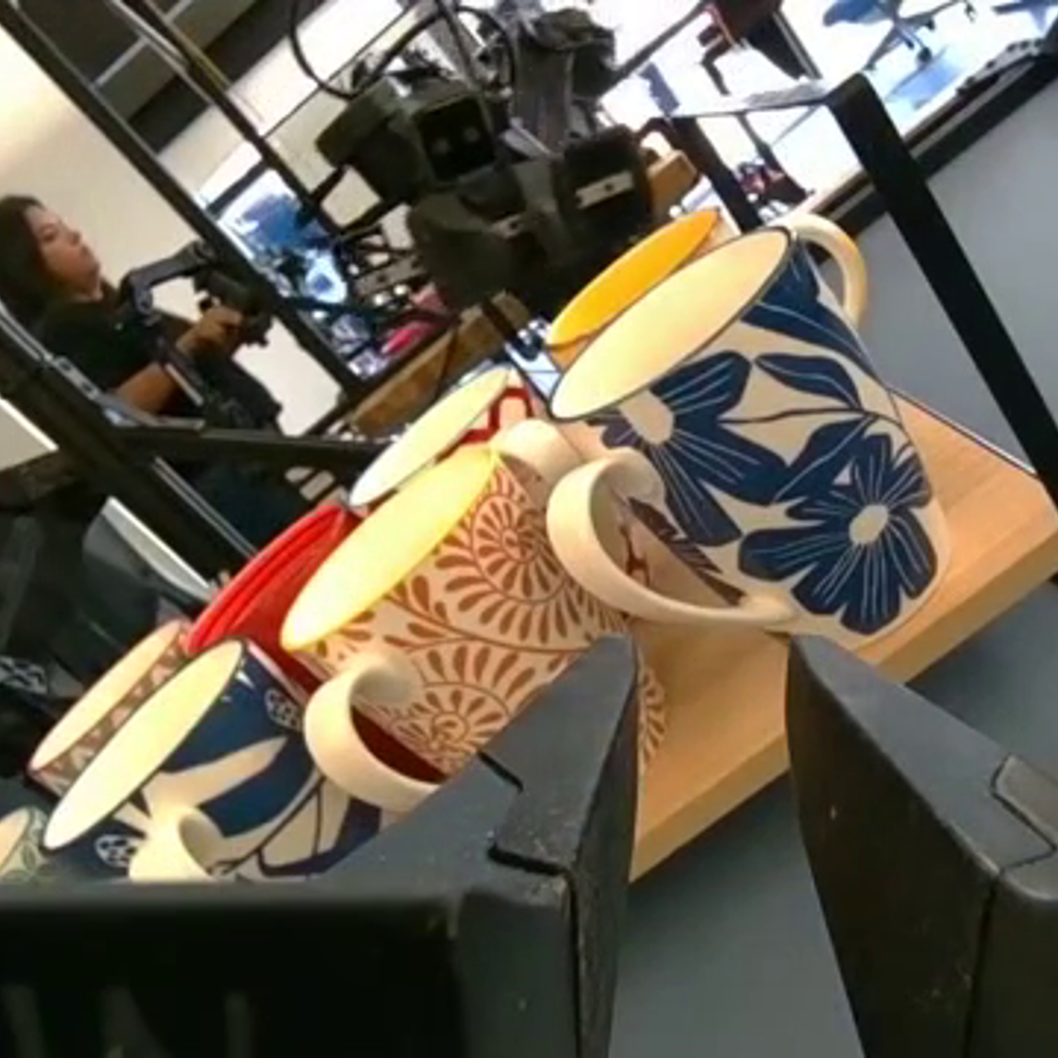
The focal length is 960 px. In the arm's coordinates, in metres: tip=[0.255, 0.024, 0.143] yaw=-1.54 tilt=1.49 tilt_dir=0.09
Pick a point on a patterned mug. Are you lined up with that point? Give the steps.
Patterned mug: at (721, 407)
Going straight down, the gripper lands: below the image
Gap right in the image ≈ -0.001 m
Gap up in the image ≈ 0.138 m
Image right, in the arm's axes = (cos(yaw), sin(yaw)) = (cos(-1.54), sin(-1.54)) = (0.031, -1.000)
Image up, in the arm's axes = (-sin(yaw), cos(yaw)) = (1.000, 0.031)
Move = gap right · image right + gap up · image up = -0.001 · (0.031, -1.000) + 0.138 · (1.000, 0.031) = (0.138, 0.005) m
New position = tip + move = (0.255, 0.024) + (0.138, 0.005) = (0.393, 0.029) m
Length of the move = √(0.138² + 0.005²) = 0.138 m
Lined up (within 0.02 m)? 0.138 ≥ 0.02, so no
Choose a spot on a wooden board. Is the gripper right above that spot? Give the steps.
Wooden board: at (721, 759)
Going straight down, the gripper lands: below the image
Gap right in the image ≈ -0.063 m
Gap up in the image ≈ 0.135 m
Image right, in the arm's axes = (cos(yaw), sin(yaw)) = (cos(-1.54), sin(-1.54)) = (0.031, -1.000)
Image up, in the arm's axes = (-sin(yaw), cos(yaw)) = (1.000, 0.031)
Move = gap right · image right + gap up · image up = -0.063 · (0.031, -1.000) + 0.135 · (1.000, 0.031) = (0.133, 0.067) m
New position = tip + move = (0.255, 0.024) + (0.133, 0.067) = (0.388, 0.091) m
Length of the move = √(0.133² + 0.067²) = 0.149 m
Lined up (within 0.02 m)? 0.149 ≥ 0.02, so no
